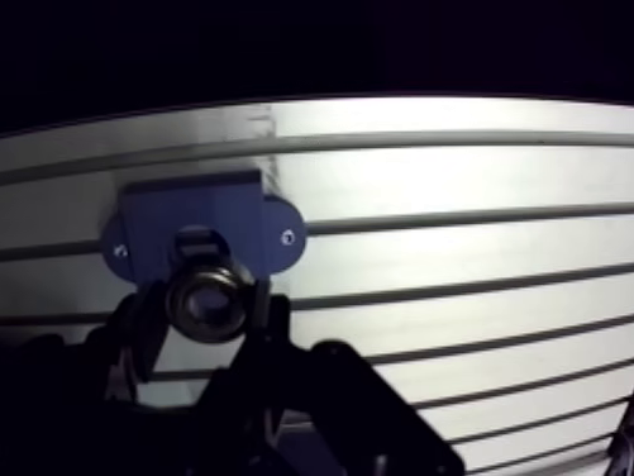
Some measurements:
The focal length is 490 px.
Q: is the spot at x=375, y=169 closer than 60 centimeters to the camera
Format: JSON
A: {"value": true}
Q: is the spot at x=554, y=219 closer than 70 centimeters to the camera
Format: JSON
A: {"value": true}
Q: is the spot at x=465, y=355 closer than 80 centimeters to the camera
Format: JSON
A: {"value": true}
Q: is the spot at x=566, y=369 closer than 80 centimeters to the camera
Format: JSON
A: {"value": true}
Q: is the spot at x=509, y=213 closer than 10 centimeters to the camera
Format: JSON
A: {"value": false}
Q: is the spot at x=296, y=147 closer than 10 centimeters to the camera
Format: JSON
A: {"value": false}
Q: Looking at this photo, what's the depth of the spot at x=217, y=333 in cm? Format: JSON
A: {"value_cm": 17.4}
